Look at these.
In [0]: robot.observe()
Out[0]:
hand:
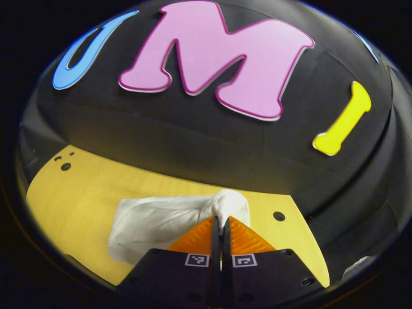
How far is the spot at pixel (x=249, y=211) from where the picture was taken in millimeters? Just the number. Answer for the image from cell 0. 402
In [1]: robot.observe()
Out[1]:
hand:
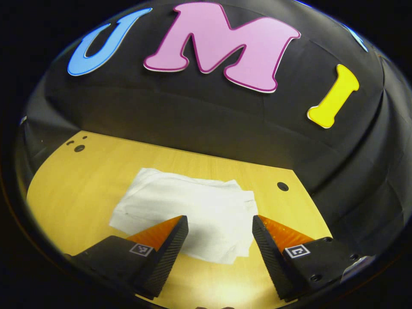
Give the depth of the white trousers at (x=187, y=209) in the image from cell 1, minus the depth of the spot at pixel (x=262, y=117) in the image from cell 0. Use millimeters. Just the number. 46
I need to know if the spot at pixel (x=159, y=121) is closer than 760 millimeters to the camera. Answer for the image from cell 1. Yes.
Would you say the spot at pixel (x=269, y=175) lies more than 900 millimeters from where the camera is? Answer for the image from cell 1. No.
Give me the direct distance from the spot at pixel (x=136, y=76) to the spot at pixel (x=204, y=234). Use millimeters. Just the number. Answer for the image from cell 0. 310
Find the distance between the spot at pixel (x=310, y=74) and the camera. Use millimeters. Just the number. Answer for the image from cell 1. 228
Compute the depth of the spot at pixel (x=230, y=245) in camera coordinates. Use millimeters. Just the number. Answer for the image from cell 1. 229
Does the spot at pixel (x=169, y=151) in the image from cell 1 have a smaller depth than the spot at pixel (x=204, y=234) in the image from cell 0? No.
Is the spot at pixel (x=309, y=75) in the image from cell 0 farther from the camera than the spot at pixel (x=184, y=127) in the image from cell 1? No.
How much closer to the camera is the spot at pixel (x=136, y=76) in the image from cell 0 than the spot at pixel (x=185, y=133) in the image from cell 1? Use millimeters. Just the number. 239
